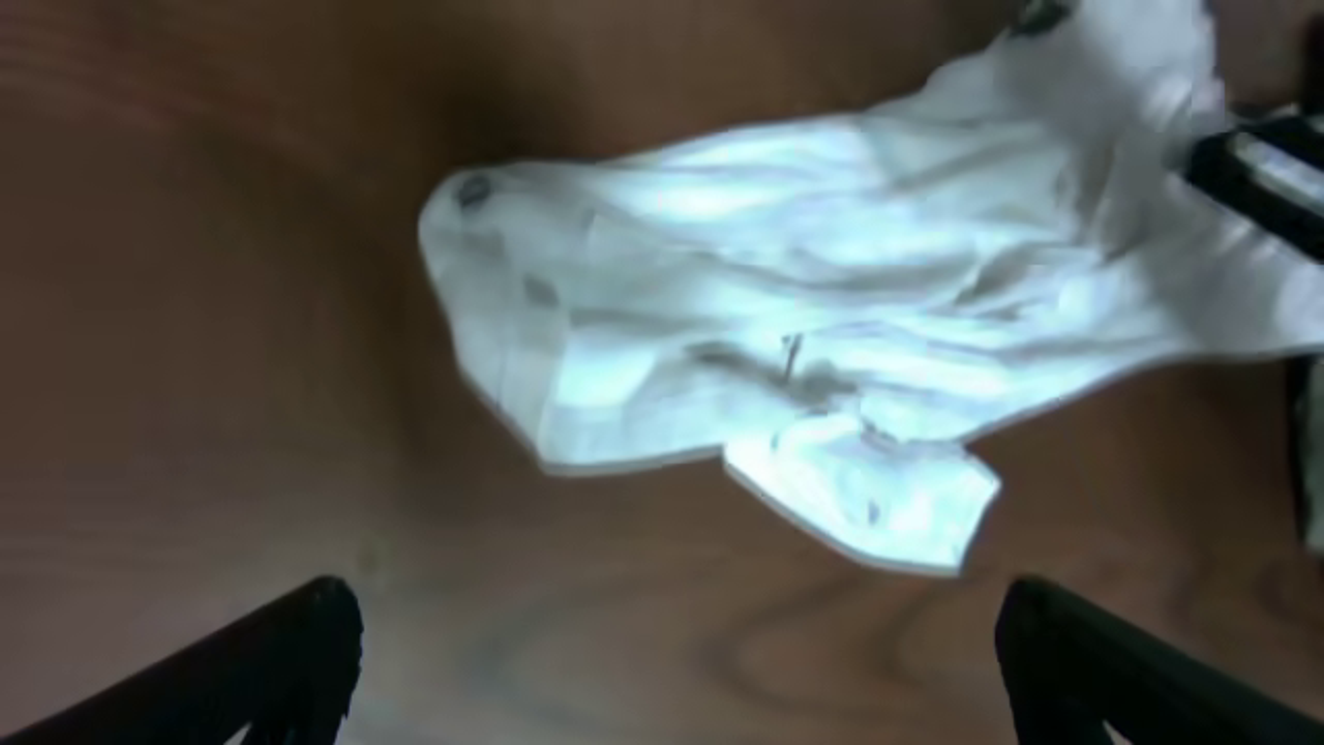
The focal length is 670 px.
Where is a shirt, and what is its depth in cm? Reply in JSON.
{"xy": [830, 311], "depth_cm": 35.7}
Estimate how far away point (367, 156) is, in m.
0.304
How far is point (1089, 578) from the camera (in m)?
0.416
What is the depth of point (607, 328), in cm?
31.3
